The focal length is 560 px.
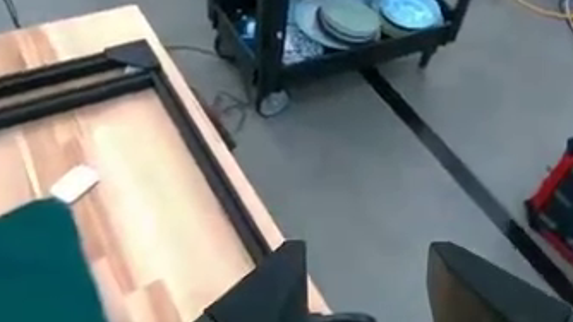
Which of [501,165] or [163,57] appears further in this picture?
[501,165]

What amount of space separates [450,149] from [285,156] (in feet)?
1.893

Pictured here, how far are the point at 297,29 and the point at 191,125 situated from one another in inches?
46.30

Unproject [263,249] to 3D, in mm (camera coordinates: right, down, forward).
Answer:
(-25, 98, 623)

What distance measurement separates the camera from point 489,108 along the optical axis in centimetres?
205.8

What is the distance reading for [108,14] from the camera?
874 mm

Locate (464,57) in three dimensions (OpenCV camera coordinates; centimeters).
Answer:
(72.8, -42.4, 224.8)

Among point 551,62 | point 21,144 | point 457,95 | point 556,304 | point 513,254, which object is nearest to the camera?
point 556,304

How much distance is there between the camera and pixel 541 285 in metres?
1.574

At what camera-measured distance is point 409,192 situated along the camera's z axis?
1758 millimetres

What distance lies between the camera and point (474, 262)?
0.092 m

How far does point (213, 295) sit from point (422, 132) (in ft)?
4.846

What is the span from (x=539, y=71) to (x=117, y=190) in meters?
2.050

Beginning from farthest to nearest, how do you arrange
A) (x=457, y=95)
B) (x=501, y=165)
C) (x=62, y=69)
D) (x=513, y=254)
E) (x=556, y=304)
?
1. (x=457, y=95)
2. (x=501, y=165)
3. (x=513, y=254)
4. (x=62, y=69)
5. (x=556, y=304)

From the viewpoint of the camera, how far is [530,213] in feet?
5.488

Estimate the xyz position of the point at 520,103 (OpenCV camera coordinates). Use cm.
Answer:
(90.3, -22.1, 209.9)

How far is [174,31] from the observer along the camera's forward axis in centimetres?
214.4

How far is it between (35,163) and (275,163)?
113.2 cm

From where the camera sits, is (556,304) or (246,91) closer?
(556,304)

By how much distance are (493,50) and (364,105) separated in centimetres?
71.2

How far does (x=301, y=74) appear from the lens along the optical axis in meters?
1.783

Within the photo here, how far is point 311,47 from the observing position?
1.801 m
